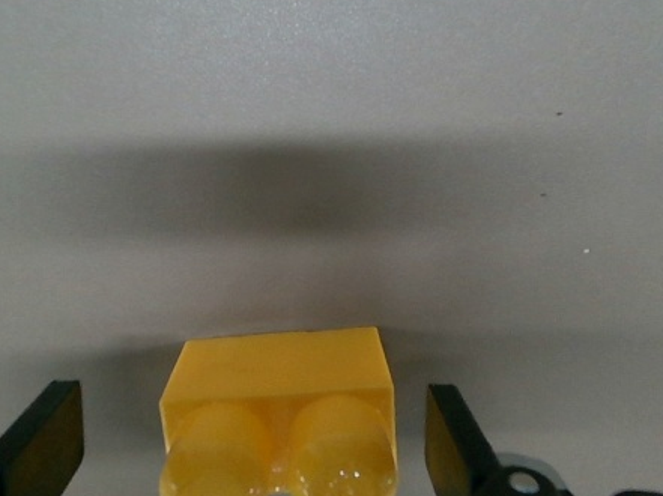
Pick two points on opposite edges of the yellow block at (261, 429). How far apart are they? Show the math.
True size: about 6.0 cm
Edges: (164, 432), (392, 426)
Size in pixels = sqrt((392 - 164)^2 + (432 - 426)^2) = 228 px
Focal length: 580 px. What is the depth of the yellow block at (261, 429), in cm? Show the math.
Distance from the camera = focal length * true size / size in pixels = 580 * 6.0 / 228 = 15.3 cm
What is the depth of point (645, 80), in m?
0.17
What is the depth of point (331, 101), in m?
0.17
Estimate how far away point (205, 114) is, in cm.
17.3
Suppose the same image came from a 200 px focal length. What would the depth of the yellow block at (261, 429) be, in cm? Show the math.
Distance from the camera = focal length * true size / size in pixels = 200 * 6.0 / 228 = 5.3 cm
